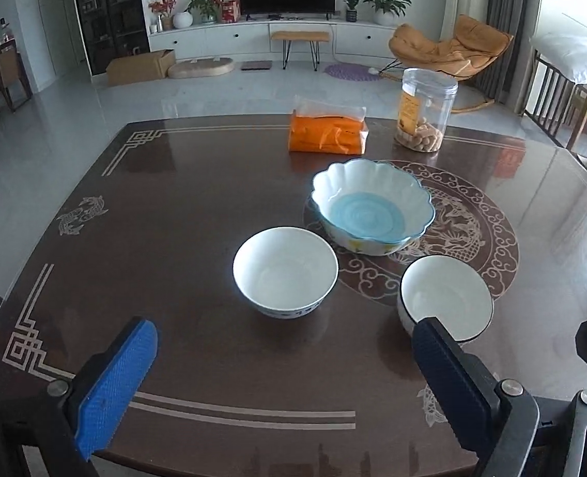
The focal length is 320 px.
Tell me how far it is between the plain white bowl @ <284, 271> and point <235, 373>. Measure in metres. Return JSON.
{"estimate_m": 0.133}
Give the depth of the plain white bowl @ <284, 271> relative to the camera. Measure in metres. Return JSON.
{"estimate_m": 0.375}
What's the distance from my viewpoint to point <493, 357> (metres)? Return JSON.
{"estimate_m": 0.311}
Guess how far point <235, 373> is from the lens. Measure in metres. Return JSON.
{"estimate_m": 0.311}
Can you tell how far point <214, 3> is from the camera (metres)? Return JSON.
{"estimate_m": 2.254}
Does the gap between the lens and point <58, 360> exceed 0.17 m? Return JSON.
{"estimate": true}
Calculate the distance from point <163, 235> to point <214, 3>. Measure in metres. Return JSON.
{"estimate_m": 2.844}
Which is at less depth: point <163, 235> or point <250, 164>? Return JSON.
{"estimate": "point <163, 235>"}
